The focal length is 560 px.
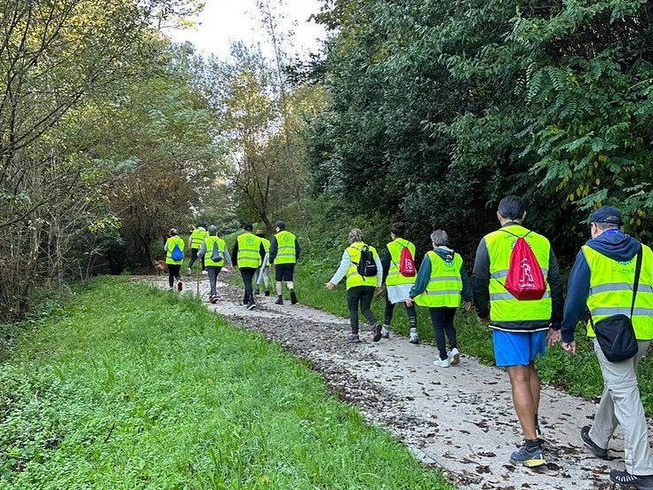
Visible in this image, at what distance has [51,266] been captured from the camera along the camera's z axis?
17.6m

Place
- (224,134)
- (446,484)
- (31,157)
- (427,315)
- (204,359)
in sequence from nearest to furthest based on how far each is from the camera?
1. (446,484)
2. (204,359)
3. (427,315)
4. (31,157)
5. (224,134)

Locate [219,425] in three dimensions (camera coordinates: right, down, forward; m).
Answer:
(-0.96, 1.65, 5.14)

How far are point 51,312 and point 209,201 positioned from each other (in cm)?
1408

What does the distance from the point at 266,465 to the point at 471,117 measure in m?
6.33

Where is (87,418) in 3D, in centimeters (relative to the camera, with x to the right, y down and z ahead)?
(-246, 180, 589)

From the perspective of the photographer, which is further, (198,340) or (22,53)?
(22,53)

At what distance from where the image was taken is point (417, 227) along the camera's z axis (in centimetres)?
1459

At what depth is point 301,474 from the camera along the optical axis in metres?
4.12

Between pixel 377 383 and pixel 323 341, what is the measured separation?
2.67 m

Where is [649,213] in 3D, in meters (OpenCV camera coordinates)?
(3.84, -0.37, 6.53)

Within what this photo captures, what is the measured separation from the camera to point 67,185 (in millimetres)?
14068

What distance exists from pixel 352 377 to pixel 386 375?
0.47 meters

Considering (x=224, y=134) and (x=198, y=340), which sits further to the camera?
(x=224, y=134)

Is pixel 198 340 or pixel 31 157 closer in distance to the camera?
pixel 198 340

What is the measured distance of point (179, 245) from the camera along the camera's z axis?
16.2 m

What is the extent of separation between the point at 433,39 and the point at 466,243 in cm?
666

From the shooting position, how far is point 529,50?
7247 millimetres

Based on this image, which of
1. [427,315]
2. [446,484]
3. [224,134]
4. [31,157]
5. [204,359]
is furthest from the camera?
[224,134]

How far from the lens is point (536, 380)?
4.74 m

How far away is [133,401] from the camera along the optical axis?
620 centimetres

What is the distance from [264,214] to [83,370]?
23.5 meters

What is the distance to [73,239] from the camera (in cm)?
2043
